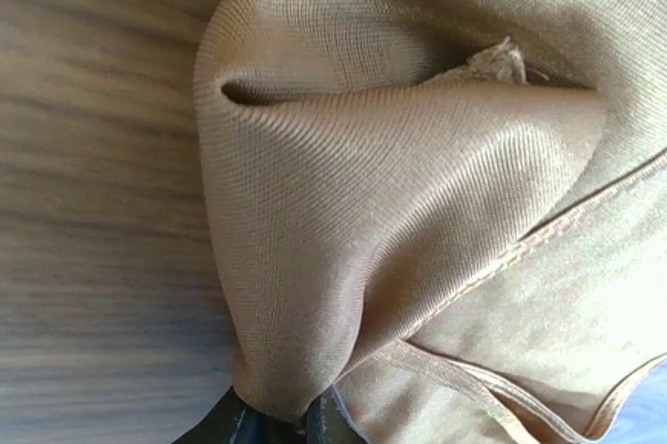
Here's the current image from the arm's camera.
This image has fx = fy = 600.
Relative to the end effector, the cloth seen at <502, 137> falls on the right.
